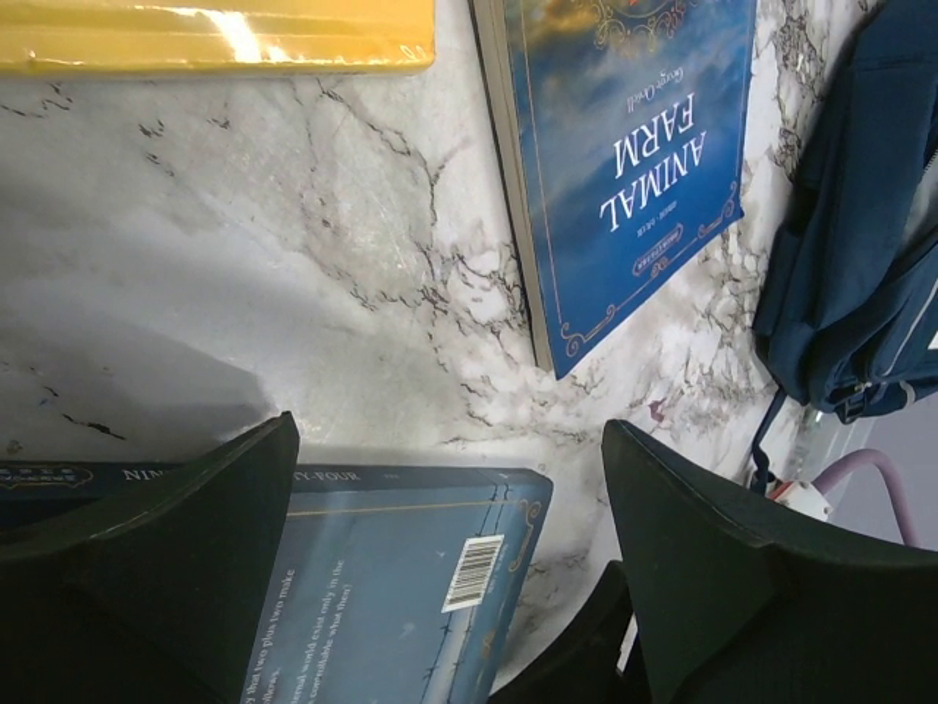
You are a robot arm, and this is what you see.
**Question:** What's the sideways correction so the jaws line up with the bag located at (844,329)? Reply in plain English.
**Answer:** To be in line with the bag, the fingertips should slide 9.8 in to the right.

**Question:** In the left-right direction, how far is the yellow book from the fingers? Reply in plain English.
**Answer:** The arm's lateral step to align the jaws with the yellow book is 2.3 in to the left.

**Question:** how far ahead of the gripper tips is the bag along its axis
Reply in plain English.
**Answer:** The remaining forward travel before the fingers are even with the bag is 6.8 in.

**Question:** how far is the yellow book in front of gripper along the direction its pointing
Reply in plain English.
**Answer:** Along the tool axis, the yellow book sits beyond the tool tip by 0.5 in.

